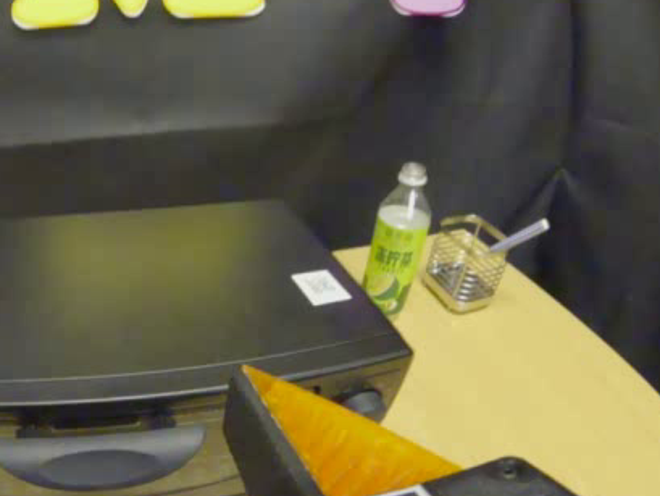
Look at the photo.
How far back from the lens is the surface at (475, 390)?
52 centimetres.
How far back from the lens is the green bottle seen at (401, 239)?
56 centimetres.
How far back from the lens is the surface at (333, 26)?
68 centimetres.
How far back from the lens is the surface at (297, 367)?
28 centimetres.
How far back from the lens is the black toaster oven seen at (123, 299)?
30 centimetres.
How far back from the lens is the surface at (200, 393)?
25 centimetres.
